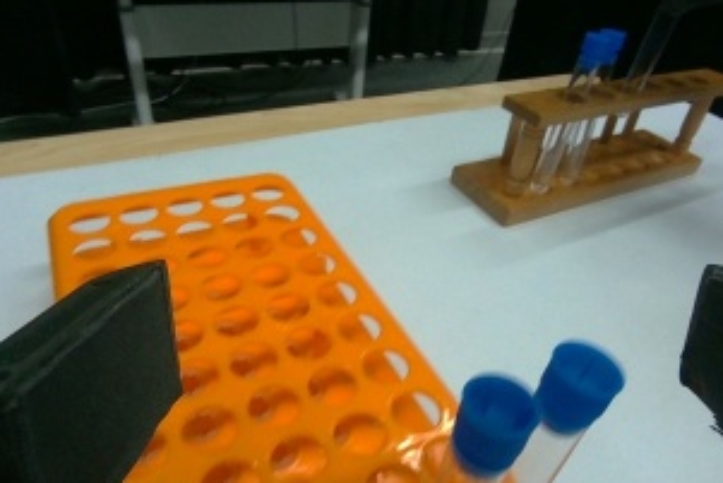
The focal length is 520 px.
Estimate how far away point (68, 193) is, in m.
0.35
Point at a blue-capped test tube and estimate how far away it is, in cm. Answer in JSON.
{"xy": [498, 412], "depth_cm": 11.0}
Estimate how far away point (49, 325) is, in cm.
6.5
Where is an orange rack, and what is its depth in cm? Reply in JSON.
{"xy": [289, 460], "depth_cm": 17.7}
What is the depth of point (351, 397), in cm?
19.2
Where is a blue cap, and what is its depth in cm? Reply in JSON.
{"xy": [582, 376], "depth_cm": 11.6}
